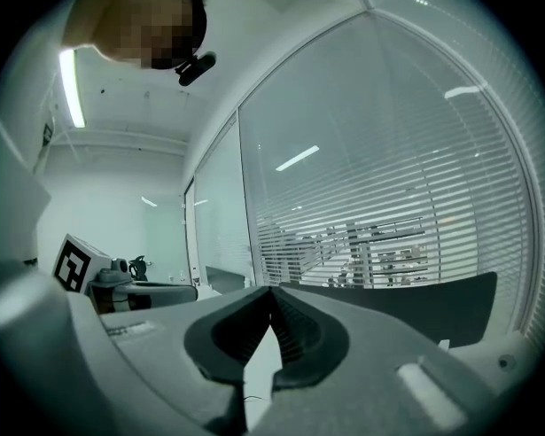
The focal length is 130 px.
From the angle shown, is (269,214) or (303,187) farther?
(269,214)

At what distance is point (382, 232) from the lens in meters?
0.352

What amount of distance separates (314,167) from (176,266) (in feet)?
8.457

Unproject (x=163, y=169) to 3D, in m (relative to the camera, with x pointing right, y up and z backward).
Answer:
(-2.171, 0.971, -2.144)

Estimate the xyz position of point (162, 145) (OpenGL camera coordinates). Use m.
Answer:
(-2.222, 1.474, -2.059)

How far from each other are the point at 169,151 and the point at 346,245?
3266 mm

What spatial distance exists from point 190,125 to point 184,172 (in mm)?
923

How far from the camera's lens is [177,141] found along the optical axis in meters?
2.180

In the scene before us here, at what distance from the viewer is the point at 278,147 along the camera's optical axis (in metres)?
0.665

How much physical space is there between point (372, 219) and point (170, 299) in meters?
0.516

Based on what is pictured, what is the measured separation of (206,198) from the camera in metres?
1.377

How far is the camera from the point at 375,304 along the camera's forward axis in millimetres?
317

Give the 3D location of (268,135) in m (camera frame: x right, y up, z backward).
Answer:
(-0.025, 0.494, -0.723)

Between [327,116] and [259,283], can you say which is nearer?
[327,116]

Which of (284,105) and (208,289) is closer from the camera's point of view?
(284,105)

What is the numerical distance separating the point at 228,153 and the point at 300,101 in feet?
2.430

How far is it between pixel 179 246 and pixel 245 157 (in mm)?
2131

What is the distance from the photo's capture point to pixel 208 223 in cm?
131.6

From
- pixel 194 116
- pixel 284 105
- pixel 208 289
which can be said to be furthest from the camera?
pixel 194 116

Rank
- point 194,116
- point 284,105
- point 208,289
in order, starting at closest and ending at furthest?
point 284,105
point 208,289
point 194,116

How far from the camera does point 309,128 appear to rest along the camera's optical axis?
21.03 inches

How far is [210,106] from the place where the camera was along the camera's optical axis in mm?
1531

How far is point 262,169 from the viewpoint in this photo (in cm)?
74.5
